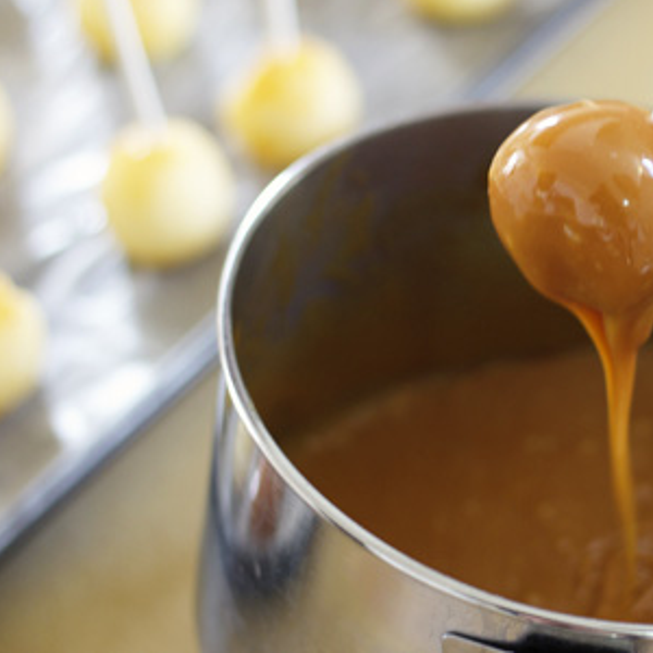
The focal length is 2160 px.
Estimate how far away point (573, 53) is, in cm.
66.0
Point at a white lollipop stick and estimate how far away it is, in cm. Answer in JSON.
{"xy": [127, 38], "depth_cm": 57.7}
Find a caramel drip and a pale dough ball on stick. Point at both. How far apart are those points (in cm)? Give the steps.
Caramel drip: at (621, 405), depth ~ 44.3 cm
Pale dough ball on stick: at (157, 155), depth ~ 59.8 cm
Difference in the image plane ~ 13.7 cm
Depth difference = 59.8 - 44.3 = 15.5 cm
Straight-line distance = sqrt(difference in the image plane**2 + depth difference**2) = sqrt(13.7**2 + 15.5**2) = 20.7 cm
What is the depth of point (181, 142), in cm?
60.7
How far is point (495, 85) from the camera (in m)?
0.634
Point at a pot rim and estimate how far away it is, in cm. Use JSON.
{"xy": [536, 612], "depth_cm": 35.8}
